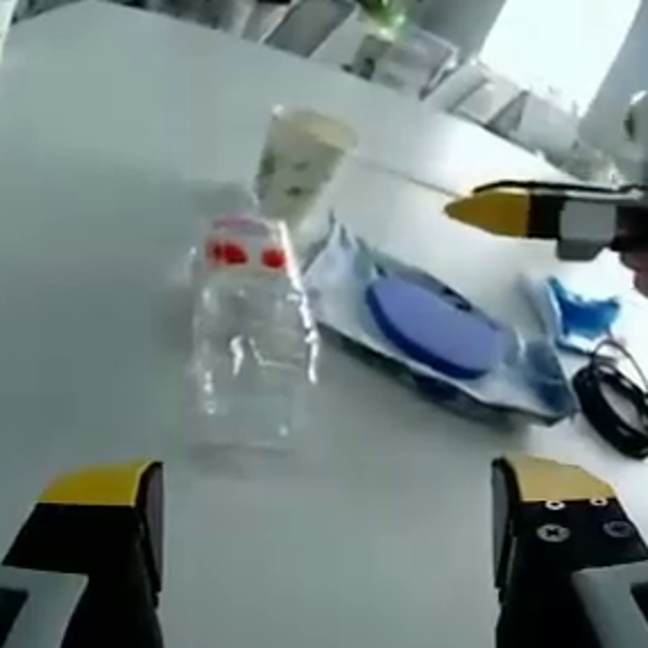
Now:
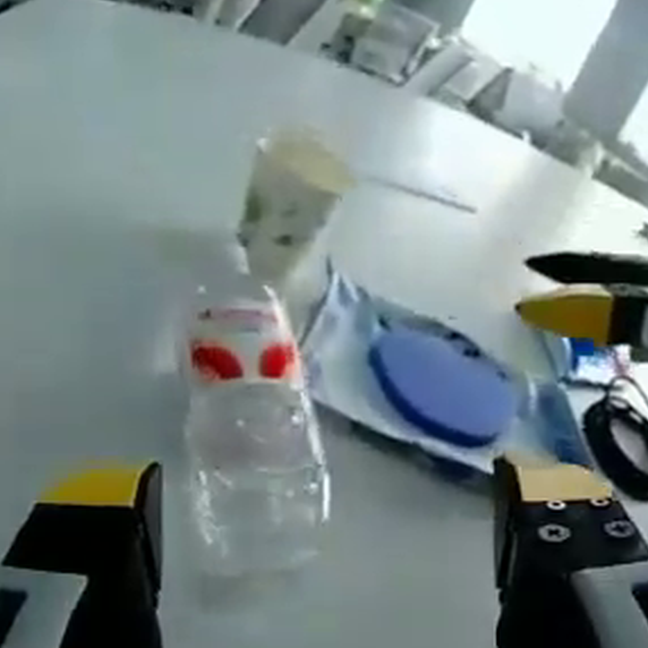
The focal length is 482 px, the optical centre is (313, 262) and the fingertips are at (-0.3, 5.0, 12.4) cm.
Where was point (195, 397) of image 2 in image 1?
[204, 291]
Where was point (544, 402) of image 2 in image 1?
[533, 354]
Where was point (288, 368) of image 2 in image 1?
[288, 264]
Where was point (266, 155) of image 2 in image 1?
[280, 120]
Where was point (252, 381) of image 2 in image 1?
[255, 269]
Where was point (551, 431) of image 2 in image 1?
[537, 376]
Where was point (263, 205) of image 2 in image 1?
[277, 161]
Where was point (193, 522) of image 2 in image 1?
[196, 400]
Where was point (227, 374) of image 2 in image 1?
[233, 261]
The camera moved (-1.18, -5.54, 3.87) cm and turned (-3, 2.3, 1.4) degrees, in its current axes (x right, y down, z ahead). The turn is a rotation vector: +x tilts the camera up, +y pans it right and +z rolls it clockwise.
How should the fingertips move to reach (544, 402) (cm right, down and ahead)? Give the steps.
Match in image 1: (533, 354)
Lens distortion: too large to triangulate
Depth ≈ 31.7 cm
Right of the camera ≈ 17.1 cm
Down from the camera ≈ 10.3 cm
Offset = (right, down, depth) - fingertips = (17.1, 10.3, 31.7) - (-0.3, 5.0, 12.4) = (17.4, 5.3, 19.3) cm
Between the fingers? no
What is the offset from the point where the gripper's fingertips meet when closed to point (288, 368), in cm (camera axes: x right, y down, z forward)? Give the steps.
Match in image 1: (288, 264)
Lens distortion: small
Without the rotation = (288, 264) rotated by (3, -2.3, -1.4) degrees = (268, 240)
Parallax in y = 240 - 368 = -128 px
Pixels from centre = 240 - 262 = -22 px
Depth = (focal length × move down - pixels from centre × move ahead) / parallax = (482 × (-5.54) - (-22) × 3.87) / (-128) = (-2670.28 - (-85.14)) / (-128) = -2585.14 / (-128) = 20.2 cm
Right of the camera = (x - centre x) × depth / focal length = (288 - 313) × 20.2 / 482 = -1.0 cm
Down from the camera = (y - centre y) × depth / focal length = (368 - 262) × 20.2 / 482 = 4.4 cm
Offset = (right, down, depth) - fingertips = (-1.0, 4.4, 20.2) - (-0.3, 5.0, 12.4) = (-0.7, -0.6, 7.8) cm
Between the fingers? no
